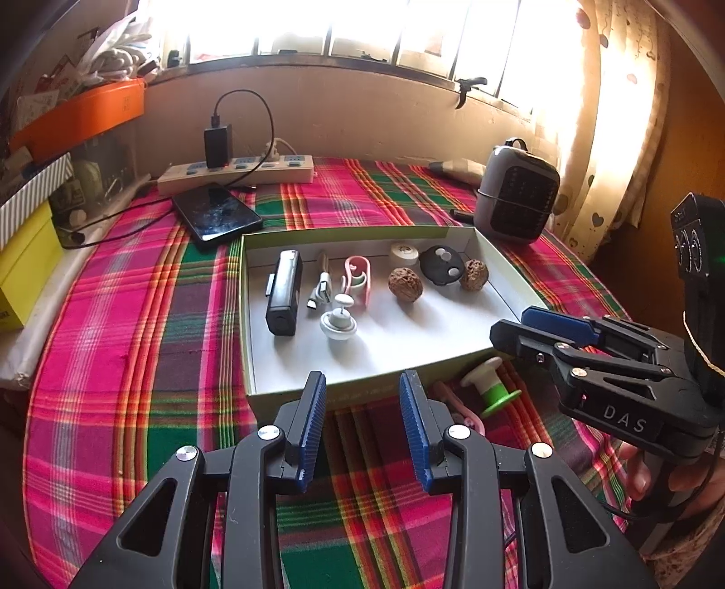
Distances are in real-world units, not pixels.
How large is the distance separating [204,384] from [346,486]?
108mm

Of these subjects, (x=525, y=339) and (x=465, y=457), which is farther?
(x=525, y=339)

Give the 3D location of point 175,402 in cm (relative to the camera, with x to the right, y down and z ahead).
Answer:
(-11.9, 6.0, 14.3)

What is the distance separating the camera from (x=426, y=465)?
69 mm

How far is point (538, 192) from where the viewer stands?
0.296 meters

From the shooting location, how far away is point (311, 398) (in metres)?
0.096

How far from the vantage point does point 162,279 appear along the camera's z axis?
0.210 meters

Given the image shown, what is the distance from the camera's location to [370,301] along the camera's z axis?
0.752 feet

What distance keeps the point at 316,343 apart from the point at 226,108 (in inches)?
19.91

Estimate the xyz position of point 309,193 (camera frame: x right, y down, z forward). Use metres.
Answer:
(-0.073, -0.160, 0.361)

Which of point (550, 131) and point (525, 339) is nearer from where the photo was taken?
point (525, 339)

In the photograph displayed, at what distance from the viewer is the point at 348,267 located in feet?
0.746

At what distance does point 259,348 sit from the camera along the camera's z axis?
18.0 centimetres

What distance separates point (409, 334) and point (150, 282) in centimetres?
23.7

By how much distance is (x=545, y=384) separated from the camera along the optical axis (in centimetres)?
19.5

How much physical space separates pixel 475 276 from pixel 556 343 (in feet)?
0.443

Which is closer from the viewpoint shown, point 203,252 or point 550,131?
point 203,252
